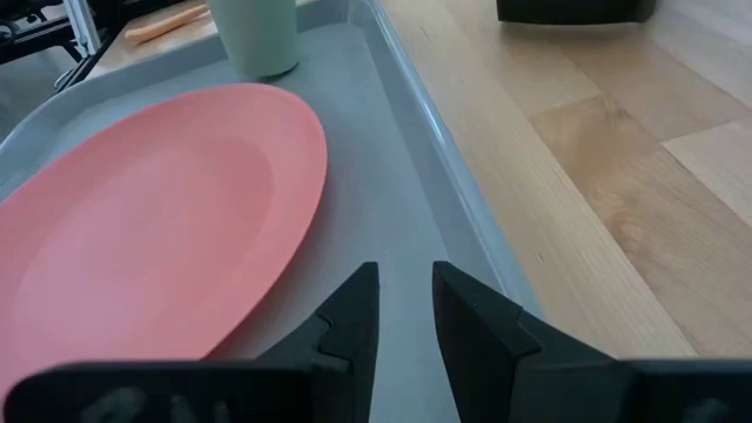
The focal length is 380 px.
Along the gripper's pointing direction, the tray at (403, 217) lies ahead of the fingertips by 3.4 in.
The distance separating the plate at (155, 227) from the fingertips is 7.6 in.
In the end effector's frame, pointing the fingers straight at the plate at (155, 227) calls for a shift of 5.8 in left and 1.4 in down.
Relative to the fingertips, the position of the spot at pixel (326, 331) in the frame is lower.
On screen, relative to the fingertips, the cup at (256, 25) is higher.
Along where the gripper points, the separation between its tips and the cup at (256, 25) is 8.2 in.
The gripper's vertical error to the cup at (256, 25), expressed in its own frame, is 3.4 in up.
